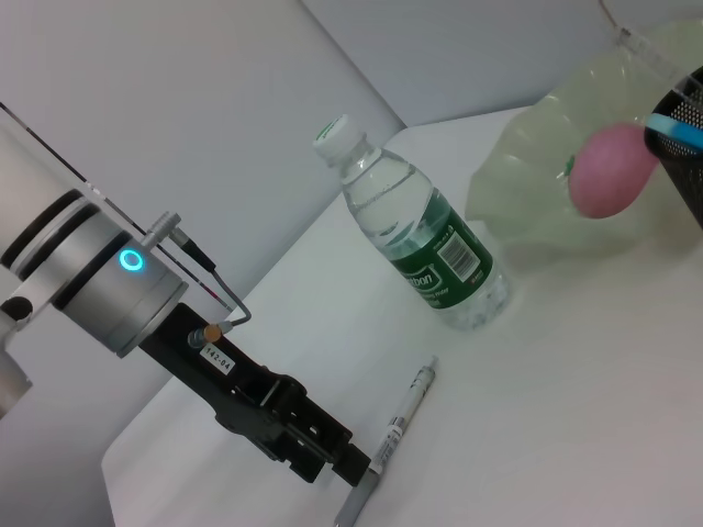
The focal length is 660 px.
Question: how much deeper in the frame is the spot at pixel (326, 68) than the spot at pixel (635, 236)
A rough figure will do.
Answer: Looks like 0.47 m.

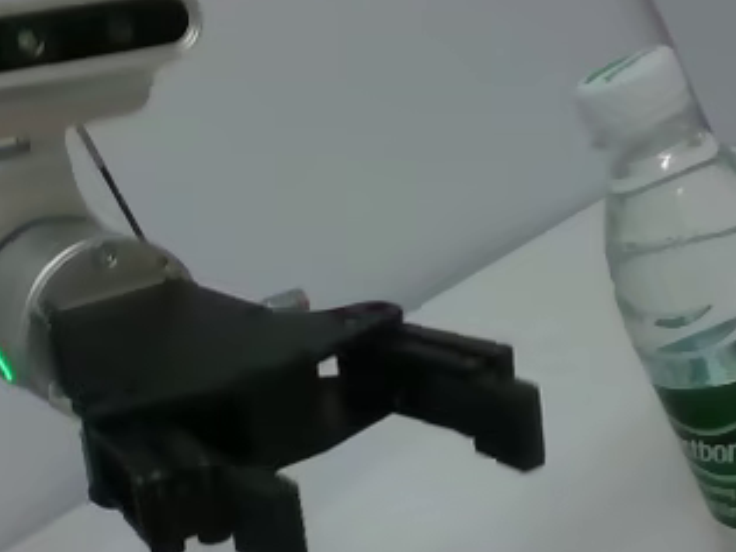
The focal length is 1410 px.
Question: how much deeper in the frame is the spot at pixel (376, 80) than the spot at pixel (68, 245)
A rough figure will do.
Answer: Looks like 0.46 m.

